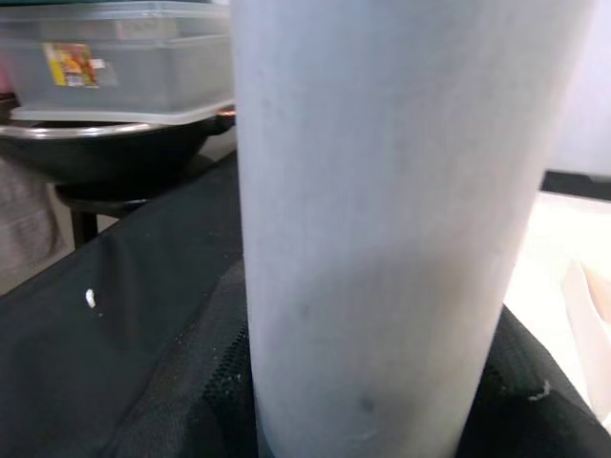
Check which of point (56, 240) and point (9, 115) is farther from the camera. The farther one is point (56, 240).
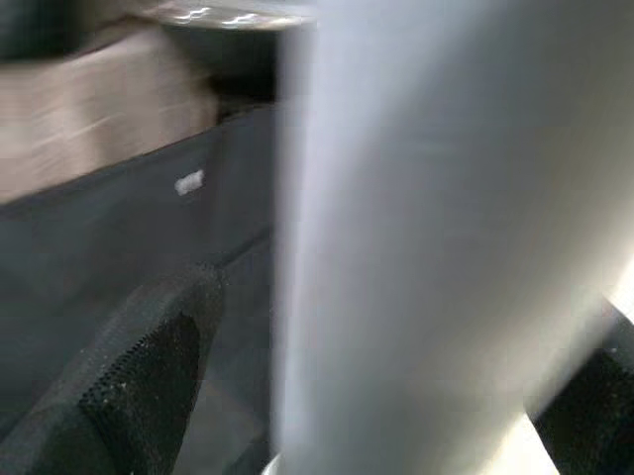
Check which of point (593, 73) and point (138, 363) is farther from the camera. The farther one is point (138, 363).
